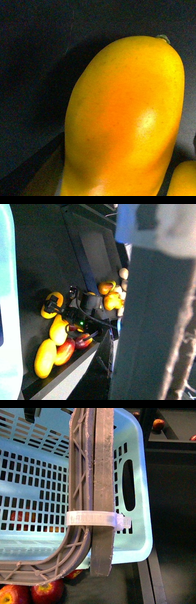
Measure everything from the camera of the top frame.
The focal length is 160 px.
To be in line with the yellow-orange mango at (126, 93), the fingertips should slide 0.3 cm left.
